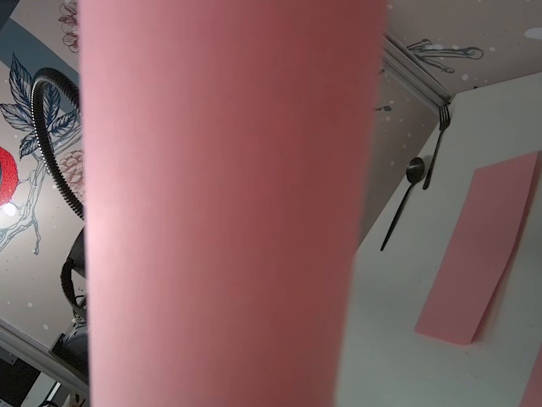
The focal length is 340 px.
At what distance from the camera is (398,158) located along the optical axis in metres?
0.96

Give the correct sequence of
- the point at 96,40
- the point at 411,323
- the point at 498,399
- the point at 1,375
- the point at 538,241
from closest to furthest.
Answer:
1. the point at 96,40
2. the point at 498,399
3. the point at 538,241
4. the point at 411,323
5. the point at 1,375

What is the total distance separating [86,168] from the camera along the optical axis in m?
0.06

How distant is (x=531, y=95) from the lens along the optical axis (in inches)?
28.13

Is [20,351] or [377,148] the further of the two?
[377,148]

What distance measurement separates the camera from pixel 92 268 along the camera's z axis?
0.195 feet

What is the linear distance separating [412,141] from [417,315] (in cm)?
47.8

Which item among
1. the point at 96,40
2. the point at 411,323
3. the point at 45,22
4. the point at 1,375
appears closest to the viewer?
the point at 96,40

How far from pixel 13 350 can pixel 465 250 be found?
3.028 ft

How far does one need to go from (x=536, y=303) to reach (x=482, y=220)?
160 mm

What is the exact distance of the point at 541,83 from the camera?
2.339 ft

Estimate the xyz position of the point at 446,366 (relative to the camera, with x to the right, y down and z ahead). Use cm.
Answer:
(23.0, 20.6, 54.2)

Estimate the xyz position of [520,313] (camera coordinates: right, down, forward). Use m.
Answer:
(0.300, 0.126, 0.510)

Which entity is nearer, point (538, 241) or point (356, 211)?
point (356, 211)

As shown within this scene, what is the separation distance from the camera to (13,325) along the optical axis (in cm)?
71.5

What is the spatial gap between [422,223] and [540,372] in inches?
12.34

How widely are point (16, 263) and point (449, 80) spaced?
1.10 metres

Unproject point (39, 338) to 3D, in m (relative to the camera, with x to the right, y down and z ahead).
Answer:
(-0.551, 0.303, 0.736)

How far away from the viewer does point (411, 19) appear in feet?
2.68

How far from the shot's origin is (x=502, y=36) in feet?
2.44

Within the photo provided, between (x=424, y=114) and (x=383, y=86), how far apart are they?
0.12 meters

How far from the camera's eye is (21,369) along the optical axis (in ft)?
2.70

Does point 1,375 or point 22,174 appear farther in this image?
point 1,375
